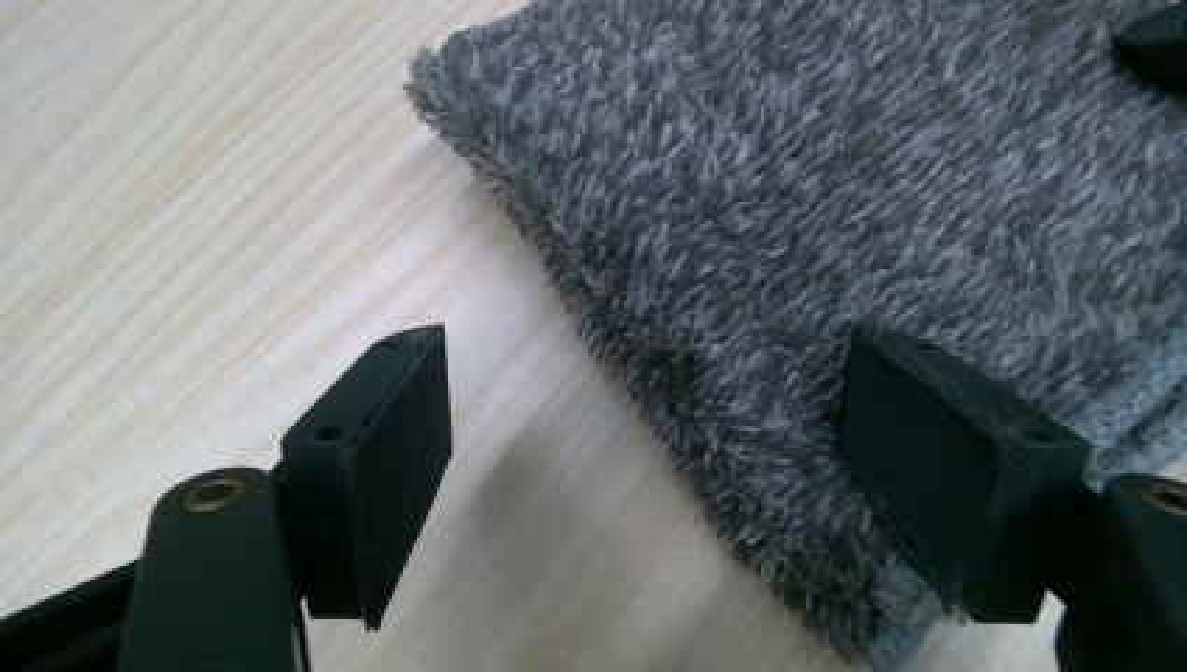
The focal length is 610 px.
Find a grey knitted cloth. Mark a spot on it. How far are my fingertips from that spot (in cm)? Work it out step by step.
Where the fingertips would meet: at (645, 376), depth ≈ 11.4 cm
Grey knitted cloth: at (776, 169), depth ≈ 11.8 cm
Forward = object depth − fingertip depth = 11.8 − 11.4 = 0.4 cm
Right of the fingertips ≈ 2.6 cm
Down from the fingertips ≈ -4.0 cm
Total distance = √(forward² + right² + down²) = √(0.4² + 2.6² + (-4.0)²) = 4.8 cm
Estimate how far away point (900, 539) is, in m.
0.079
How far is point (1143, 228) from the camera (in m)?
0.108
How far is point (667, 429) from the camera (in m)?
0.114
